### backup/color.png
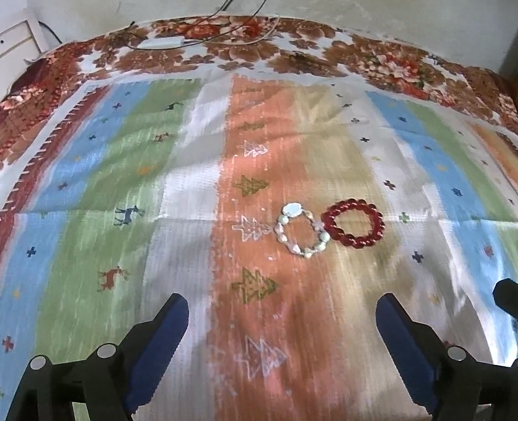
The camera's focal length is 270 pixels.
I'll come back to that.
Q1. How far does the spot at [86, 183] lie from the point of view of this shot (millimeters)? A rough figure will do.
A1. About 318 mm

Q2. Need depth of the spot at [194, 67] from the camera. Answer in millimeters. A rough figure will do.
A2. About 596 mm

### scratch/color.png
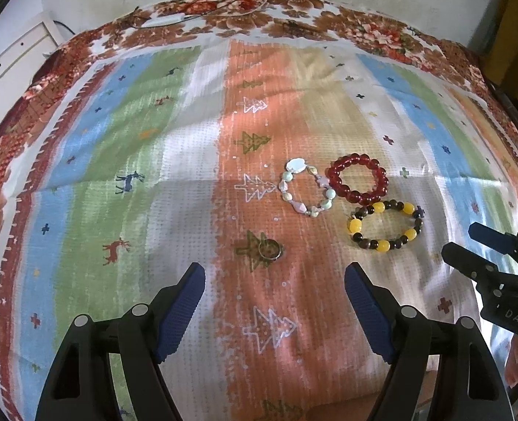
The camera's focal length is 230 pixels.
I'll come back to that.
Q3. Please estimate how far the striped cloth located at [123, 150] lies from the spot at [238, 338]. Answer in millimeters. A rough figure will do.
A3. About 254 mm

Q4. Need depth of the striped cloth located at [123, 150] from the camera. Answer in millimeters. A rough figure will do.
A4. About 246 mm

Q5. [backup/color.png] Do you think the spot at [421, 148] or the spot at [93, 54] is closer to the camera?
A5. The spot at [421, 148]

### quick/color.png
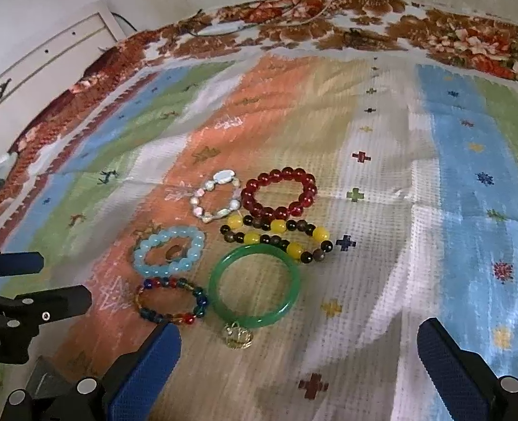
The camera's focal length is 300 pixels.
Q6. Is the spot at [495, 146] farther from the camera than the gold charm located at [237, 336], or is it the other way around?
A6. The spot at [495, 146]

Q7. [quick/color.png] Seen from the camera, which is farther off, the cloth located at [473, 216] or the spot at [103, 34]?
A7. The spot at [103, 34]

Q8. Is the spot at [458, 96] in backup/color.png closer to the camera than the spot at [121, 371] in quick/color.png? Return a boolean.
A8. False

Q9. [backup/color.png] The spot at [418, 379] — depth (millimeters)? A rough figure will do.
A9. About 61 mm

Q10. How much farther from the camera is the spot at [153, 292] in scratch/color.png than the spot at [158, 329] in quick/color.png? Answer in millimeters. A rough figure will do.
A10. 71 mm

